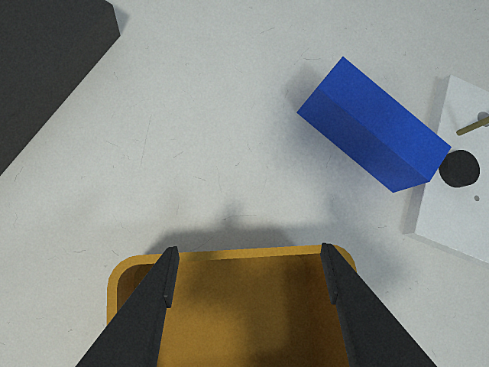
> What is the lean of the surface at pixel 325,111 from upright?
Approx. 0°
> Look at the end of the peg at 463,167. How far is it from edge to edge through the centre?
Approx. 29 millimetres
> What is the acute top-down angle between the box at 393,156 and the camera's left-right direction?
Approx. 38°
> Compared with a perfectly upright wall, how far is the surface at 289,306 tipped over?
Approx. 90°
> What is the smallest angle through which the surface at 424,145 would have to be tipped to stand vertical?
Approx. 90°
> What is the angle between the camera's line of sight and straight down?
Approx. 16°
